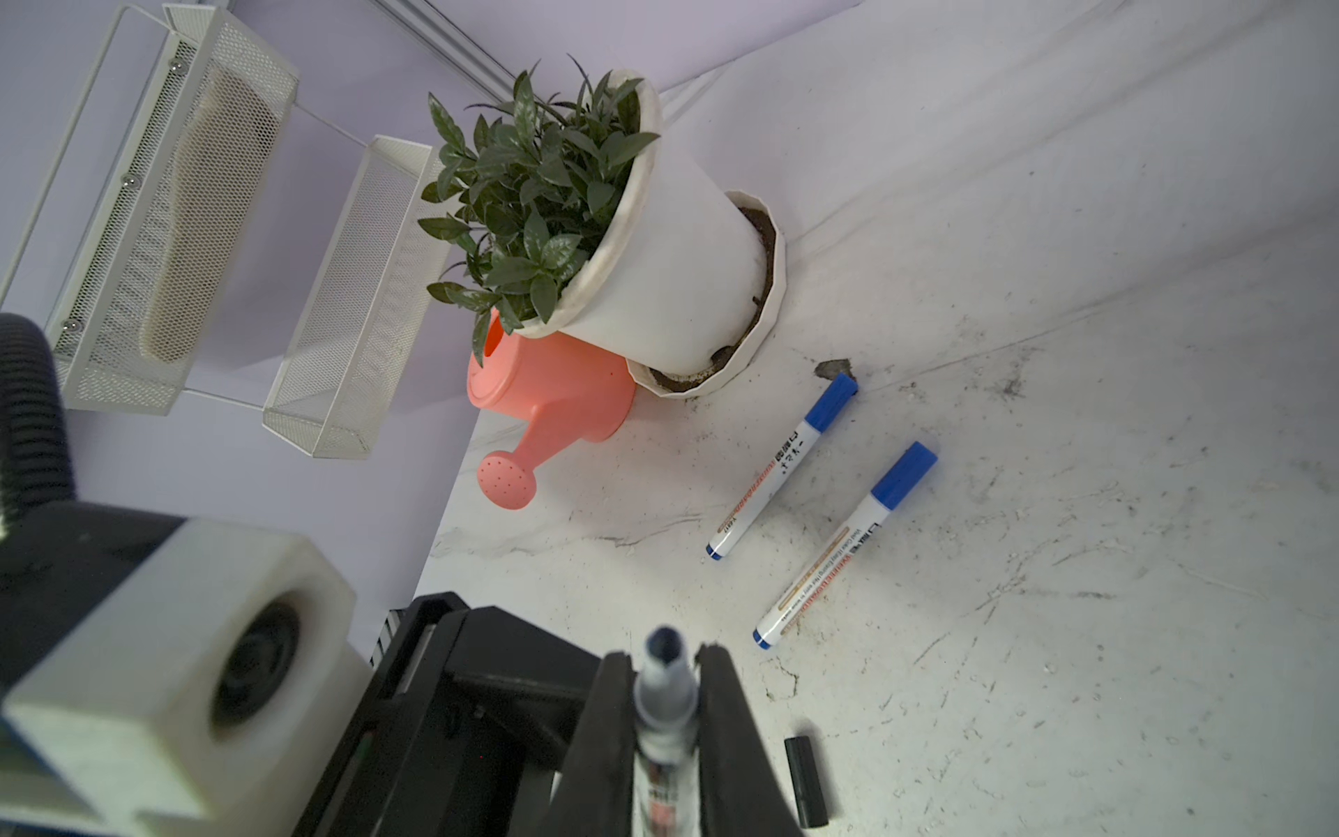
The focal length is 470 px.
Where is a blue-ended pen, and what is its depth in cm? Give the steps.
Location: (783, 463)
Opposite edges: (710, 556), (851, 377)
Size in the image = sqrt((851 - 710)^2 + (556 - 377)^2) = 228 px
Real size ≈ 13.6 cm
Depth = focal length * real size / size in the image = 470 * 13.6 / 228 = 28.0 cm
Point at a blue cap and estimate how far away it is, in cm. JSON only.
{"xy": [844, 385], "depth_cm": 27.2}
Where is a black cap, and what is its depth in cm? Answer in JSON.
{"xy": [811, 809], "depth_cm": 22.8}
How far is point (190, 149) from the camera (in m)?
0.382
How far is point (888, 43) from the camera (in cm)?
32.6
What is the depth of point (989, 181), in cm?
25.5
